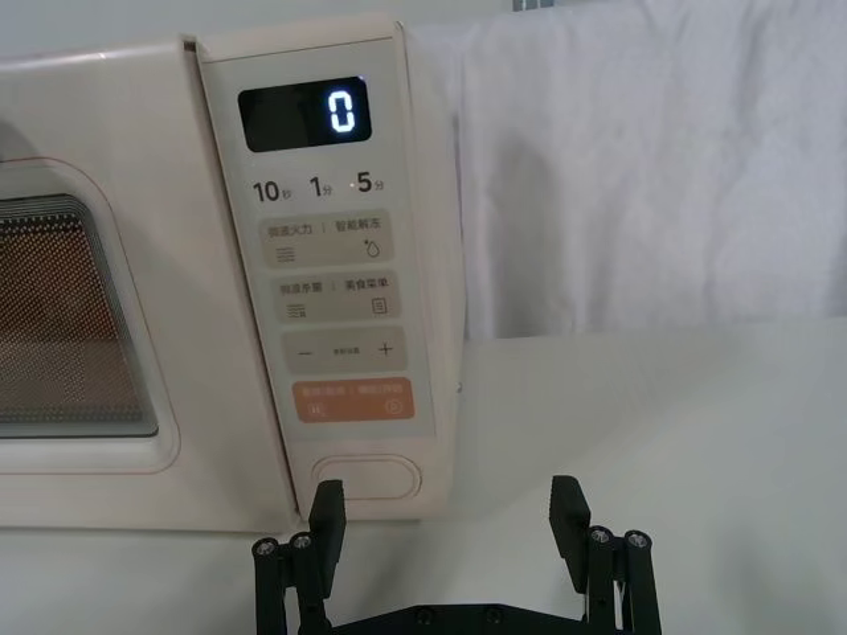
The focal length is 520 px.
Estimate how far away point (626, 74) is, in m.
0.498
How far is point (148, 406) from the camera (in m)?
0.273
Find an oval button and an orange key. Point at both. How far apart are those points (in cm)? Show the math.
Oval button: at (364, 476), depth ≈ 26.9 cm
Orange key: at (351, 398), depth ≈ 25.2 cm
Gap in the image plane ≈ 4.3 cm
Depth gap = 26.9 − 25.2 = 1.7 cm
Total distance = √(gap in the image plane² + depth gap²) = √(4.3² + 1.7²) = 4.6 cm
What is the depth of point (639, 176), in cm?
53.0
